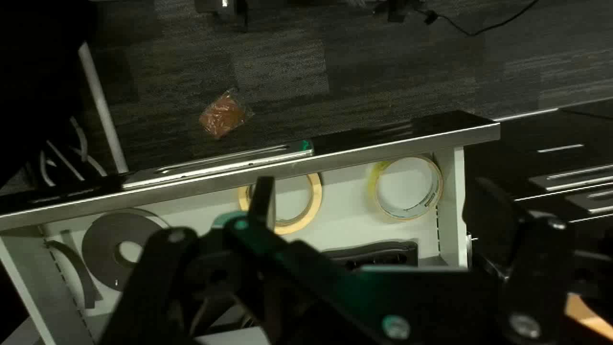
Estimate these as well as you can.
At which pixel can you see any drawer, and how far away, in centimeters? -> (342, 205), 46.2 centimetres
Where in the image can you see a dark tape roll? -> (101, 249)
